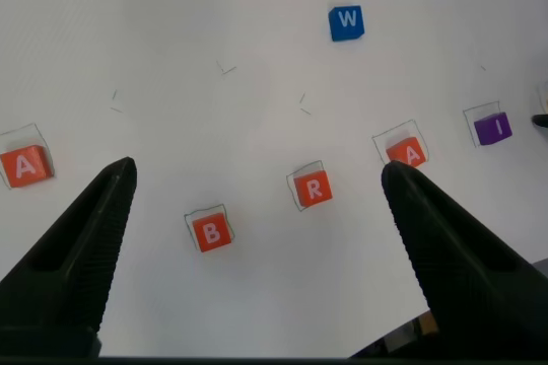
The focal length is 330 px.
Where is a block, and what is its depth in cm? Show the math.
Pixel: (26, 166)
Edges: (21, 149), (32, 182)
Apparent span = sqrt((32 - 21)^2 + (182 - 149)^2) = 35 px
Actual span: about 2.9 cm
Depth = focal length * actual span / apparent span = 330 * 2.9 / 35 = 27.3 cm
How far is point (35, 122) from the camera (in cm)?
29.0
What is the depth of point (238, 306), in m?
0.324
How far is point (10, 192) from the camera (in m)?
0.286
